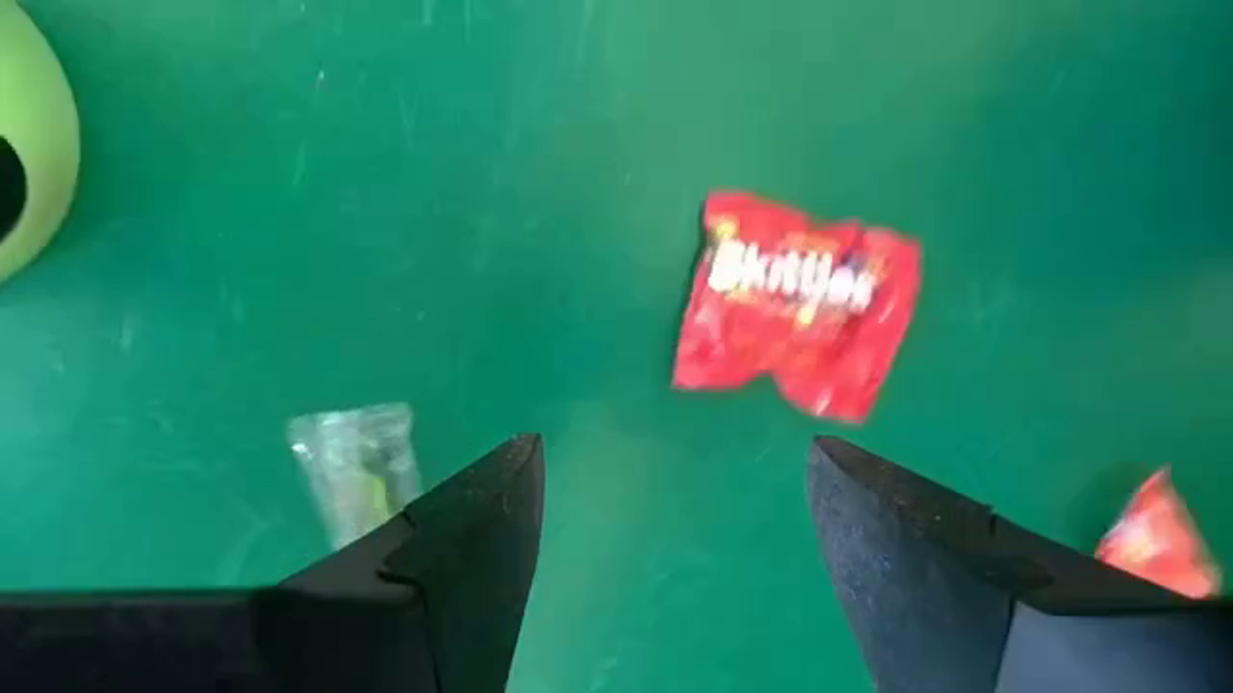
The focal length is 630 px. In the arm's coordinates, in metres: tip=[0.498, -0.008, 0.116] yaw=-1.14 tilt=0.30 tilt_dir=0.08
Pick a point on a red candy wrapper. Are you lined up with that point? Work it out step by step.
Red candy wrapper: at (806, 285)
Where the gripper would land: (618, 386)
Gap right in the picture ≈ 0.063 m
Gap up in the picture ≈ 0.036 m
Picture right, in the arm's axes = (cos(yaw), sin(yaw)) = (cos(-1.14), sin(-1.14)) = (0.418, -0.909)
Picture up, in the arm's axes = (-sin(yaw), cos(yaw)) = (0.909, 0.418)
Move = gap right × picture right + gap up × picture up = 0.063 × (0.418, -0.909) + 0.036 × (0.909, 0.418) = (0.059, -0.042) m
Target = tip + move = (0.498, -0.008) + (0.059, -0.042) = (0.557, -0.050) m
Distance to move = √(0.059² + (-0.042)²) = 0.072 m
Lined up (within 0.02 m)? 0.072 ≥ 0.02, so no
